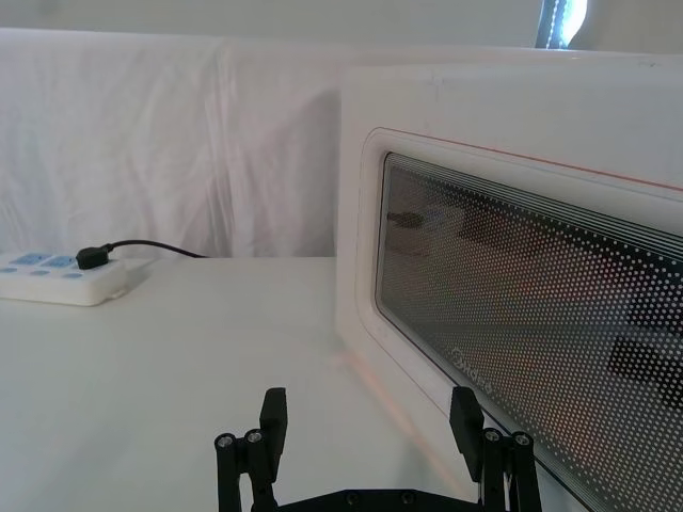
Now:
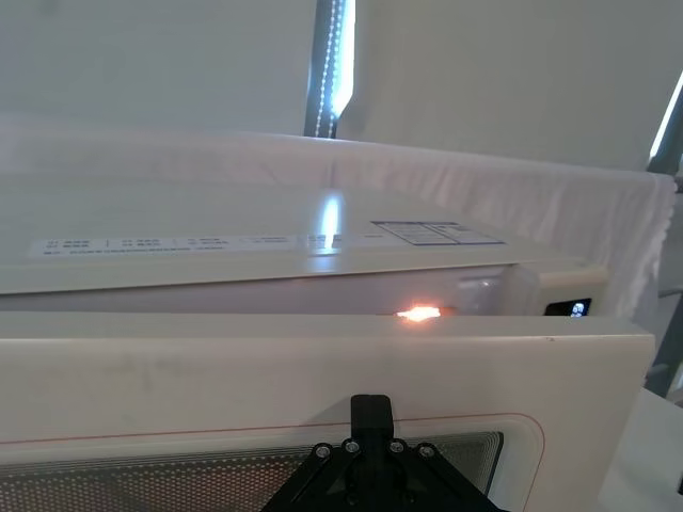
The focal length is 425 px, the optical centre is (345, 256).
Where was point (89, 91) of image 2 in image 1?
[369, 38]
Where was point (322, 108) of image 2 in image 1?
[552, 36]
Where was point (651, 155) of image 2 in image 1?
out of view
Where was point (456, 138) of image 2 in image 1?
out of view
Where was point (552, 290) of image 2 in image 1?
out of view
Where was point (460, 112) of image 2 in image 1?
out of view
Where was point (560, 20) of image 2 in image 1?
out of view
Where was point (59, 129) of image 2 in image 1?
[375, 49]
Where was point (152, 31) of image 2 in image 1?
out of view
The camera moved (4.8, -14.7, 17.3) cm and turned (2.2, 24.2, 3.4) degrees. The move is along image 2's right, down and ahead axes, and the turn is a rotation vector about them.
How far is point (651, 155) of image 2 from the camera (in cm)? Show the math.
Match in image 1: out of view, so can't triangulate
Depth by eye ≈ 118.8 cm
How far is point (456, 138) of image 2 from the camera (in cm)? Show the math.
Match in image 1: out of view, so can't triangulate
Depth by eye ≈ 89.9 cm
